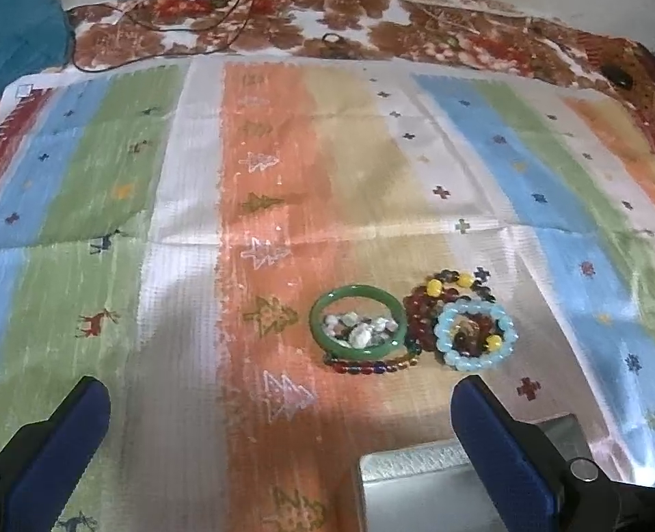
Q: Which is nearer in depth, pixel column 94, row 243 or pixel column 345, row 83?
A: pixel column 94, row 243
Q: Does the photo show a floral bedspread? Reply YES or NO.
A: YES
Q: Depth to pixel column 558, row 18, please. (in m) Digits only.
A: 0.902
